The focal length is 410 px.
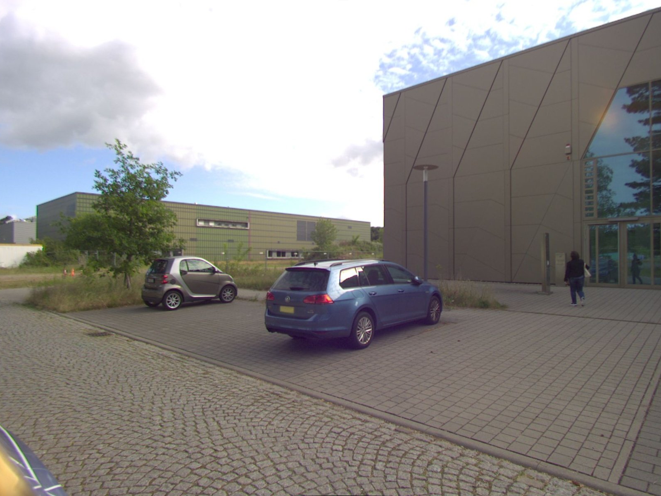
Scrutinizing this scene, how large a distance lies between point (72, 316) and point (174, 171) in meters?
6.21

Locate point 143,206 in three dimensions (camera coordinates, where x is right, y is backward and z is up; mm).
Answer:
(-7025, -15779, 1539)

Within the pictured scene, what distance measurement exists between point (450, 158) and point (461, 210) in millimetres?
2573

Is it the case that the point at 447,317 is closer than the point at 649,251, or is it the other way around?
the point at 447,317

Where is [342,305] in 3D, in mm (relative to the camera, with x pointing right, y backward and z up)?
(196, -6596, -892)

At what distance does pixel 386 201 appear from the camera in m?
22.6

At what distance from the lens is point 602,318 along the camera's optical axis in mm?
9155

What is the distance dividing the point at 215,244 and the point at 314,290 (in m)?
71.7

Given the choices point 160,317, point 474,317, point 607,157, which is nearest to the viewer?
point 474,317

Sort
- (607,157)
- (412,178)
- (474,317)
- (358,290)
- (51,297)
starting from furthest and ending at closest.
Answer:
(412,178) > (607,157) > (51,297) > (474,317) > (358,290)

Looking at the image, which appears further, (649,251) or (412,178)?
(412,178)

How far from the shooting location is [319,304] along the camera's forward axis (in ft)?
21.3

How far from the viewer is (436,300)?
29.5 ft

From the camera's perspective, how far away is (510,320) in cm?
897

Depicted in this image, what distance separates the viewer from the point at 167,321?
10.6m

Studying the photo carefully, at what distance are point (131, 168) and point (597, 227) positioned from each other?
1749cm

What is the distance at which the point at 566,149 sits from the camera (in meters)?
16.3

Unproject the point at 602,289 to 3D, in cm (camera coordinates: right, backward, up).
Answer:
(995, -1467, -146)

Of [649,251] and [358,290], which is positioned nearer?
[358,290]

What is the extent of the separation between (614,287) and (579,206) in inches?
128

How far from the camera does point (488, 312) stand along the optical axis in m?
10.3

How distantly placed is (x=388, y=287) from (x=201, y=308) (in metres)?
7.39

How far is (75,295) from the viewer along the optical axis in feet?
50.7
